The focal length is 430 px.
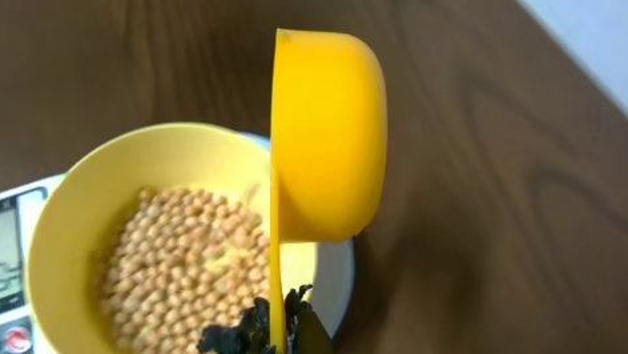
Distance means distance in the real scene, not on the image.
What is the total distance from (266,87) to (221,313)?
18.6 centimetres

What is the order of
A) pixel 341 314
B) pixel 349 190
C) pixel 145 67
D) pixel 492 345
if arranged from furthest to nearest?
pixel 145 67 → pixel 492 345 → pixel 341 314 → pixel 349 190

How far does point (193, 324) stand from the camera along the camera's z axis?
0.195 m

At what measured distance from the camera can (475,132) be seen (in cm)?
33.7

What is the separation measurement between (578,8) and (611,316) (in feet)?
0.804

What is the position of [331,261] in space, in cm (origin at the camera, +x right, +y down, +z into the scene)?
(0.9, 4.4, 22.8)

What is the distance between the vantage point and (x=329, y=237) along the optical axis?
0.119 m

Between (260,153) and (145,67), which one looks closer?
(260,153)

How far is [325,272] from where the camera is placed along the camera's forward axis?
0.224 meters

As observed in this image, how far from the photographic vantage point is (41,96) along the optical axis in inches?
11.65

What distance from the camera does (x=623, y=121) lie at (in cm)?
36.3

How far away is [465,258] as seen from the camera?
0.932ft

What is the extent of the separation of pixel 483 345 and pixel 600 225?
12.7 centimetres

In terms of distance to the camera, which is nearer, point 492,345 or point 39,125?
point 492,345

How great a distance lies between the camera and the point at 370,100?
0.107 m

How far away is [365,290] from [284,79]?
7.38 inches

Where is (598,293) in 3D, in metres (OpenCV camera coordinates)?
(0.176, 0.073, 0.286)
